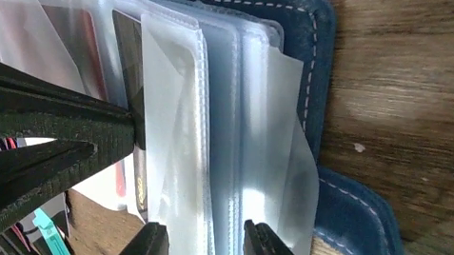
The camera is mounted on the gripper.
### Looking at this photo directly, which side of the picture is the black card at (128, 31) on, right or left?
left

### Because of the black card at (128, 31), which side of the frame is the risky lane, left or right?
left

